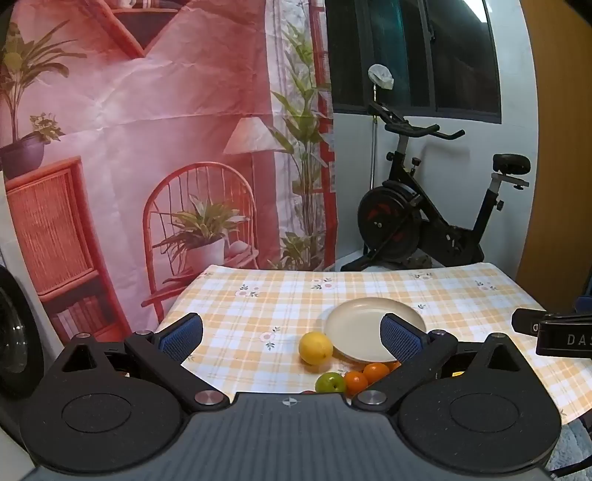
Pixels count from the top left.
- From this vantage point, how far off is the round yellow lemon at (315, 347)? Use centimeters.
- Depth: 42.5 cm.
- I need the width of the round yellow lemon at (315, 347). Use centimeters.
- The round yellow lemon at (315, 347): about 5.6 cm.
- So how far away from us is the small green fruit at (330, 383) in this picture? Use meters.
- Estimated at 0.357 m.
